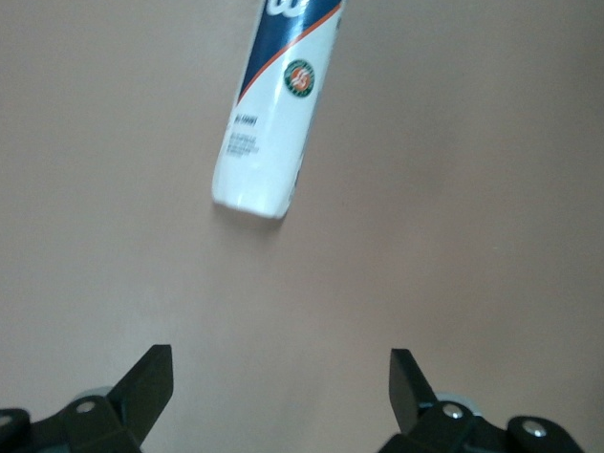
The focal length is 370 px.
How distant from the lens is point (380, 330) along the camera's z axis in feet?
1.40

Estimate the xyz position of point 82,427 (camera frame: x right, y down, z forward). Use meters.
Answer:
(-0.057, 0.052, 0.095)

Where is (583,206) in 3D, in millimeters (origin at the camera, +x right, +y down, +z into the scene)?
(352, -25, 457)

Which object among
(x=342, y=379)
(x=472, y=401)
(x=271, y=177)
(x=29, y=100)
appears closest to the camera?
(x=271, y=177)

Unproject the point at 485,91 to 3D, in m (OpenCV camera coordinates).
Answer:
(0.208, -0.154, 0.418)

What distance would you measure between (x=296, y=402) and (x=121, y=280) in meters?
0.23

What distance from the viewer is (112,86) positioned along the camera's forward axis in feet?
1.15

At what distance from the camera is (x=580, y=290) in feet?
1.54

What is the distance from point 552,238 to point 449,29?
0.28 metres

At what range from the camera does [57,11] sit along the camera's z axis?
337 mm

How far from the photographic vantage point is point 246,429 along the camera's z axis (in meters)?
0.41

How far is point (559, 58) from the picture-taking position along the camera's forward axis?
43.0cm

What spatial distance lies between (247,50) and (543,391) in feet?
1.80

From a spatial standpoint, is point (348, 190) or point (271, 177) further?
point (348, 190)

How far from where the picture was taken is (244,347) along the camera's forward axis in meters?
0.40

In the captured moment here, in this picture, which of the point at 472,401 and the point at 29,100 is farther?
the point at 472,401

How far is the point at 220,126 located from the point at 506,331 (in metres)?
0.42

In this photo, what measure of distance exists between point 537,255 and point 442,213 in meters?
0.14

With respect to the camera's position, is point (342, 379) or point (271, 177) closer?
point (271, 177)

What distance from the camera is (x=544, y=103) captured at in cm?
43.3

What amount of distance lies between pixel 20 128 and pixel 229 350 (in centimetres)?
29.3

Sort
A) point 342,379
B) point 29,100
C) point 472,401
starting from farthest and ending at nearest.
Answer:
point 472,401
point 342,379
point 29,100

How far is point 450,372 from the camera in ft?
1.47
